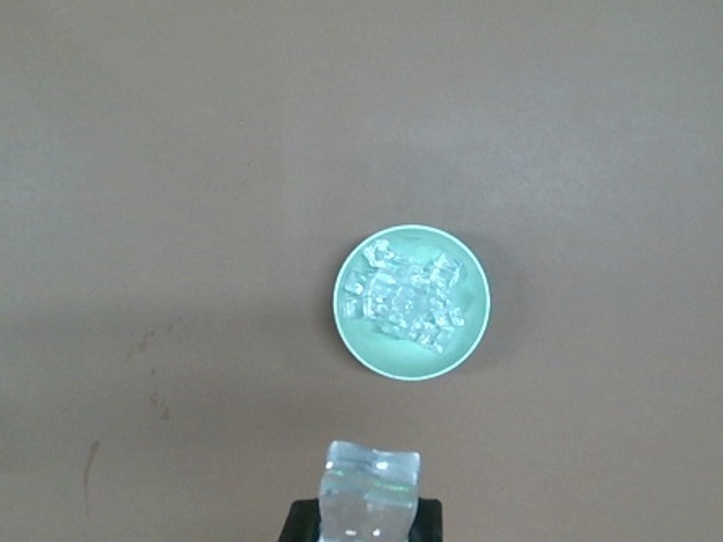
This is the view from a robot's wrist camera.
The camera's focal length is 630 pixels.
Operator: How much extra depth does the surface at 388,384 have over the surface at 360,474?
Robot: 45.1 cm.
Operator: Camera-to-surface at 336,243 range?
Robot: 59.3 cm.
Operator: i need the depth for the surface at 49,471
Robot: 62.6 cm.
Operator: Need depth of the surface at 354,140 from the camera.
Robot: 58.5 cm.
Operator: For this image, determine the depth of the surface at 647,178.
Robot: 57.0 cm.
